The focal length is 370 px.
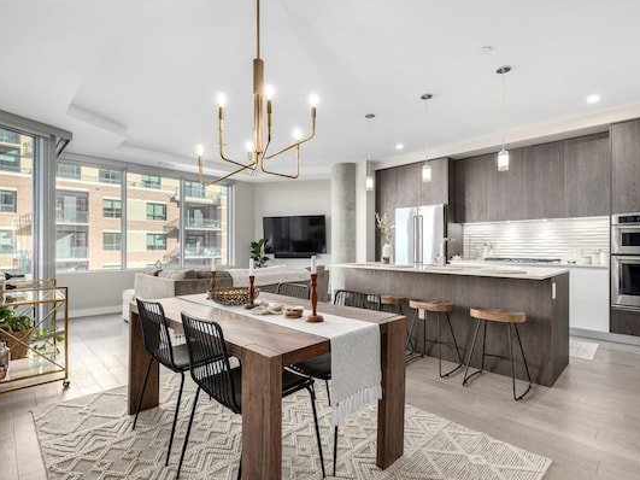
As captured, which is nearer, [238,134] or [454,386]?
[454,386]

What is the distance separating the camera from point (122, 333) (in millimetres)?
4975

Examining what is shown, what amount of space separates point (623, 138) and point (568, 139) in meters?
0.75

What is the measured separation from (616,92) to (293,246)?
20.1ft

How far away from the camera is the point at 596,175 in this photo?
184 inches

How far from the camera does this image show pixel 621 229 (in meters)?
4.21

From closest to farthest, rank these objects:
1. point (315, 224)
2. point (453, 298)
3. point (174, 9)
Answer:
point (174, 9)
point (453, 298)
point (315, 224)

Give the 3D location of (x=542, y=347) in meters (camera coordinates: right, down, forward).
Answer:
(1.93, 0.93, 3.09)

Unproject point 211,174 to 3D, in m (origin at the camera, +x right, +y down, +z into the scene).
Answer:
(-2.25, -1.37, 7.85)

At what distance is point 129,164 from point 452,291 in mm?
6124

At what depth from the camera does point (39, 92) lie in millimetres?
3625

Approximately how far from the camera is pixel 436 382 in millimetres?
3166

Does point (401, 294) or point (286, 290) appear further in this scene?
point (401, 294)

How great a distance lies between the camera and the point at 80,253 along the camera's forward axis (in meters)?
6.42

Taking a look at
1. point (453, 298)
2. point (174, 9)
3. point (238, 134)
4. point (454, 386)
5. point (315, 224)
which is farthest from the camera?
point (315, 224)

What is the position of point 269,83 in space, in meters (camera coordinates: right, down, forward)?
(-0.49, -1.54, 3.69)

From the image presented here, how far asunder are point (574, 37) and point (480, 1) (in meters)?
0.99

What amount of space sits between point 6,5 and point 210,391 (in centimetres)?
261

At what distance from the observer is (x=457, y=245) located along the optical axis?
20.5 feet

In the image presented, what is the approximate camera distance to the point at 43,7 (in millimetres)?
2374

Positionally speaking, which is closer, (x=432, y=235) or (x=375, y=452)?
(x=375, y=452)

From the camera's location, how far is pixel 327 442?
2.26 m

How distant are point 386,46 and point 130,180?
5.79 metres
